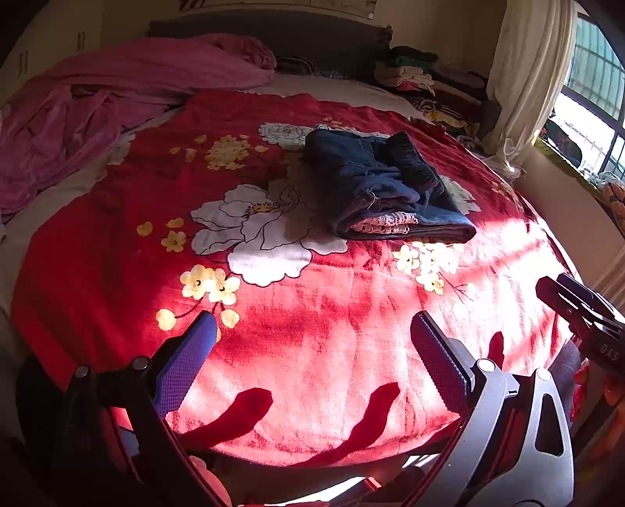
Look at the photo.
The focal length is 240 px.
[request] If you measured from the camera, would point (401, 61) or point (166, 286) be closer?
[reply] point (166, 286)
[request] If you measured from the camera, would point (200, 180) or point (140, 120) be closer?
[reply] point (200, 180)
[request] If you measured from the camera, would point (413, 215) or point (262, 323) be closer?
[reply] point (262, 323)
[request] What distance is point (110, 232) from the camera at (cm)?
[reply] approximately 17.4 cm
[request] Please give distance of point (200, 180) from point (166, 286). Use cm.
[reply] approximately 15.0 cm
